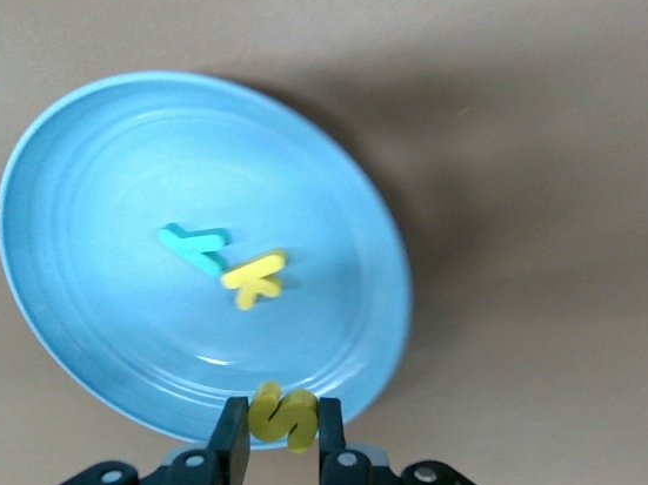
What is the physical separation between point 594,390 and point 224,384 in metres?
0.194

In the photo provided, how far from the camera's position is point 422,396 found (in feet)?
0.813

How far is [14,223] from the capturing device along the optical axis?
0.209 metres

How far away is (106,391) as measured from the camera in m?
0.248

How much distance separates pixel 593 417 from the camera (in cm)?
23.8

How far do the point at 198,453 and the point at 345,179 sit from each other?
0.111m

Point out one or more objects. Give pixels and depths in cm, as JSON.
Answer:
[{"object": "blue plate", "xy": [107, 200], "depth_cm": 21.3}]

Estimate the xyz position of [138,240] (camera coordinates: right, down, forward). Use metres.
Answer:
(-0.091, -0.001, 0.221)

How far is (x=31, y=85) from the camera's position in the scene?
0.665 feet

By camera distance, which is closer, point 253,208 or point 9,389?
point 253,208

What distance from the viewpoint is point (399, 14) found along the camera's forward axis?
0.173 meters

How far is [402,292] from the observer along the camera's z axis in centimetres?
19.2

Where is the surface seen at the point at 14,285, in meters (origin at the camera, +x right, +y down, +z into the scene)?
(-0.154, 0.022, 0.220)

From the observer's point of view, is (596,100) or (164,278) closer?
(596,100)

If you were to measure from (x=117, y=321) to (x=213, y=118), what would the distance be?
126mm

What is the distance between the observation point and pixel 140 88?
0.577 feet

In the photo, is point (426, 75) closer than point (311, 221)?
Yes

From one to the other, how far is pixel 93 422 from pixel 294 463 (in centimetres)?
13.7
